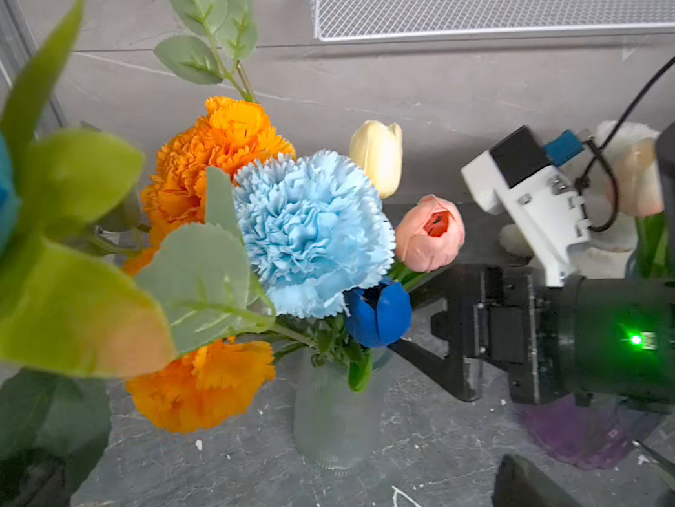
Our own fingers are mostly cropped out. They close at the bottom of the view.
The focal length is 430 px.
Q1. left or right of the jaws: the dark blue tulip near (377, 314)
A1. Right.

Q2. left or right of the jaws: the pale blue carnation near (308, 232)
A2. Right.

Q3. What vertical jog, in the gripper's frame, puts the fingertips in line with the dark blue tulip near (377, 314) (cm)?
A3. Down: 4 centimeters.

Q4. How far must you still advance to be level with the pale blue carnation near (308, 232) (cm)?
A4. Approx. 9 centimeters.

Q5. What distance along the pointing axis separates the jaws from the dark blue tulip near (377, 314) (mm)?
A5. Approx. 120 millimeters.

